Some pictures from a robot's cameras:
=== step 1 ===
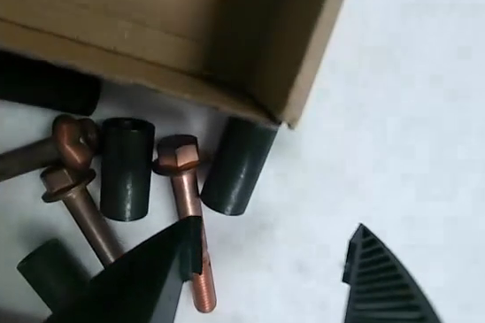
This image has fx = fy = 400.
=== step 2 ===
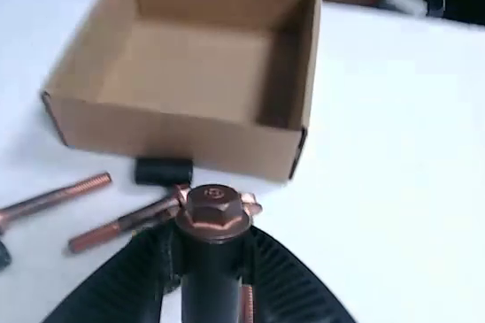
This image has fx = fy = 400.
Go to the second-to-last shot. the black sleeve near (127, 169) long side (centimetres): 3.7
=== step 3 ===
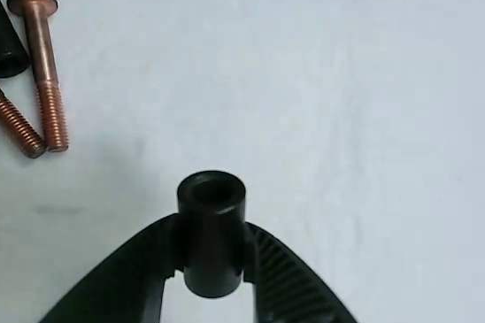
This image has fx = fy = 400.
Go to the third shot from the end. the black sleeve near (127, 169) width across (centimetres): 1.8
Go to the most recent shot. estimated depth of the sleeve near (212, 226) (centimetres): 11.3
